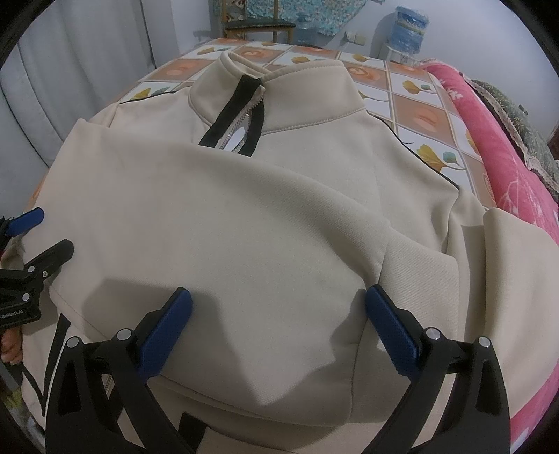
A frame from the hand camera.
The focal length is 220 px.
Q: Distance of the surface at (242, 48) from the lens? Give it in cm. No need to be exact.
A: around 34 cm
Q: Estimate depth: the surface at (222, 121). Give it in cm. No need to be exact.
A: around 18 cm
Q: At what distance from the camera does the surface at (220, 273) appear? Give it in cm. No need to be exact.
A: around 13 cm
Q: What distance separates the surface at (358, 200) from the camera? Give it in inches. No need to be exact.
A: around 6 in
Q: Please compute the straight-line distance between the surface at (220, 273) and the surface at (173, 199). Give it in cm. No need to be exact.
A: around 7 cm
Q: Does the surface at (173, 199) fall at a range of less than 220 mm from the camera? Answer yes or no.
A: yes
